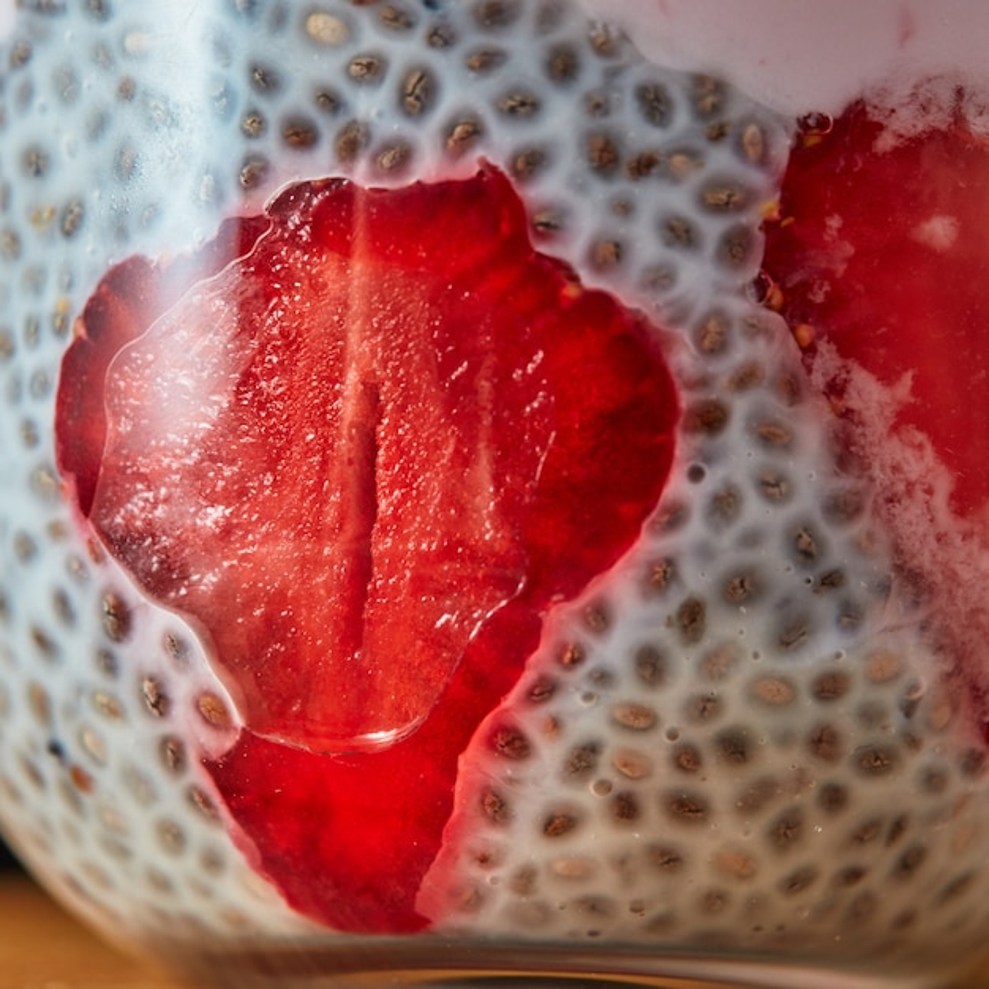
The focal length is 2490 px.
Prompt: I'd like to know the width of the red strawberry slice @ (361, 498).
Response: 30 millimetres.

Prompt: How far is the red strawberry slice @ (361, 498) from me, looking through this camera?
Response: 129 millimetres.

